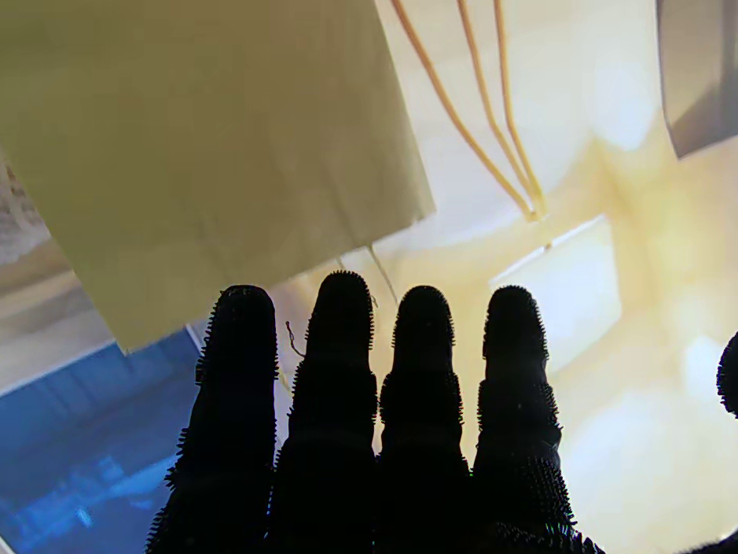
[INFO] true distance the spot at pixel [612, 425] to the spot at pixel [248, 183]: 67.5 cm
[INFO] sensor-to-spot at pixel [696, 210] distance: 66.4 cm
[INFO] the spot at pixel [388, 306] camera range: 50.6 cm
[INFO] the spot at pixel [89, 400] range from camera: 42.3 cm
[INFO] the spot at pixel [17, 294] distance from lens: 41.0 cm
